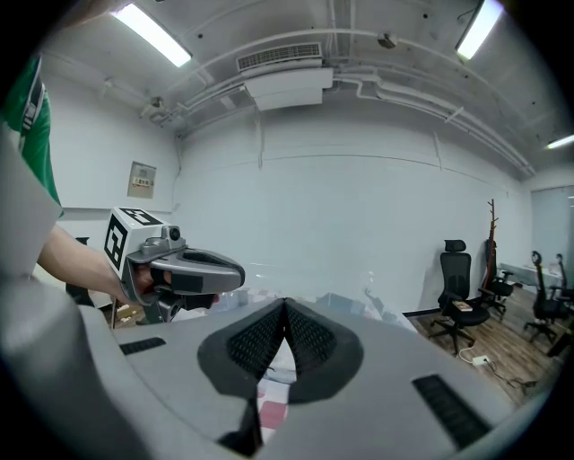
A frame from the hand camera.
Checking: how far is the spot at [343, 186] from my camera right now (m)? 1.502
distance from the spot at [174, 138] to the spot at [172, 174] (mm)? 720
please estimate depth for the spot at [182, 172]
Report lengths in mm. 2065
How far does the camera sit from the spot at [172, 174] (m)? 1.986
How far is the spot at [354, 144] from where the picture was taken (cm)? 143.9
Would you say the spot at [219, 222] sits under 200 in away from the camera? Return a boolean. true
